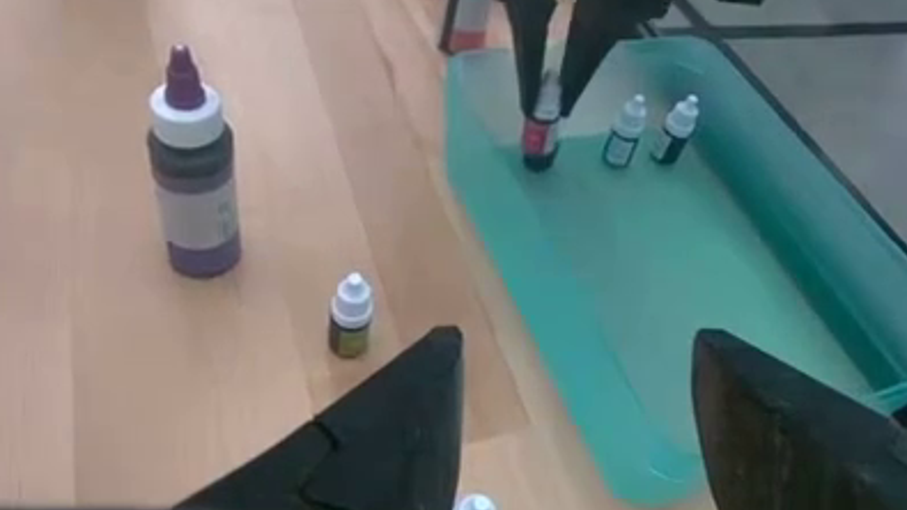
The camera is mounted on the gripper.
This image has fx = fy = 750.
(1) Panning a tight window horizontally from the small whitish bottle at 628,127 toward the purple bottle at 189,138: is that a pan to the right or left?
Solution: Left
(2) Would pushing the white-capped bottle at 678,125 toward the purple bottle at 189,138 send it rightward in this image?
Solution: No
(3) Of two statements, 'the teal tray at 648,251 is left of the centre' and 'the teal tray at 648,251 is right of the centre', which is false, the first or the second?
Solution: The first
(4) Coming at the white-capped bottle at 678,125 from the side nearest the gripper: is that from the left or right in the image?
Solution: Left
